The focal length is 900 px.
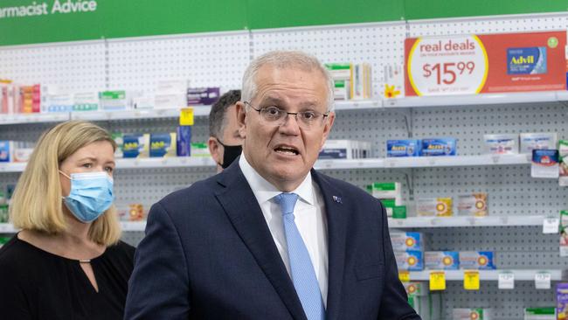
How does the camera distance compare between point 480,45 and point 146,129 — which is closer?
point 480,45

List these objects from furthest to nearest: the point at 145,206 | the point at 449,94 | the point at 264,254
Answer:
the point at 145,206
the point at 449,94
the point at 264,254

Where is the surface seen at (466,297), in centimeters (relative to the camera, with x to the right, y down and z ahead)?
(134, 101, 662)

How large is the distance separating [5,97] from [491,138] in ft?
12.5

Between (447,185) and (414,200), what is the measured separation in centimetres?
28

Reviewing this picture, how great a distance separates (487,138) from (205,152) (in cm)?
200

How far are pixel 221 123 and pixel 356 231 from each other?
1614mm

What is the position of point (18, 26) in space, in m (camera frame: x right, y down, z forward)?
(-2.29, -1.15, 7.76)

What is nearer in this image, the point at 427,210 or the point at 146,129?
the point at 427,210

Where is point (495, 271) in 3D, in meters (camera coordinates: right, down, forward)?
(1.40, 0.73, 5.93)

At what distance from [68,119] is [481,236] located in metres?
3.24

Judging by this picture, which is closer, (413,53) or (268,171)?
(268,171)

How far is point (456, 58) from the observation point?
6012 millimetres

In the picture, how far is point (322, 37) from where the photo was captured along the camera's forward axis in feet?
22.8

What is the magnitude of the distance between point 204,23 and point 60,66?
137cm

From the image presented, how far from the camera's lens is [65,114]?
686cm

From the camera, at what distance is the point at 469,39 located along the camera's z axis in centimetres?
601

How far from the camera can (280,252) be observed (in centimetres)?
209

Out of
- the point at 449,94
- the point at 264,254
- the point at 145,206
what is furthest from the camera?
the point at 145,206

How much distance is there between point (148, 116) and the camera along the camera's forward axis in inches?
261

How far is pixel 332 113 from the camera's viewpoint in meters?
2.20

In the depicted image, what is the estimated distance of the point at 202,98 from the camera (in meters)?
6.60

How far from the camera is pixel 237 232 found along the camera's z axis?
2.04m
